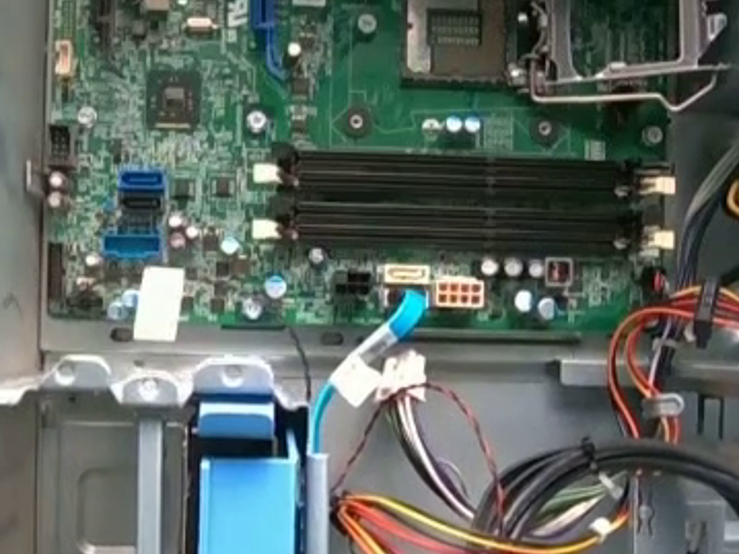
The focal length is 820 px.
Q: I want to know how far point <326, 419> is from the camera.
A: 323 mm
B: 499 mm
C: 210 mm
A: A
Q: I want to know how far point <453, 19> is from the camera.
A: 331 mm
B: 214 mm
A: A
Q: I want to know how far point <684, 431> is from the camera.
A: 146 mm
B: 314 mm
A: B
Q: I want to know how far point <231, 544> is from the camera.
A: 170 mm
B: 90 mm
A: A
Q: I want to know how far point <361, 369> is from the camera.
A: 139 mm
B: 266 mm
C: 72 mm
A: B
Q: I want to know how far point <196, 301> is from the camera.
A: 649 mm
B: 311 mm
C: 1356 mm
A: B
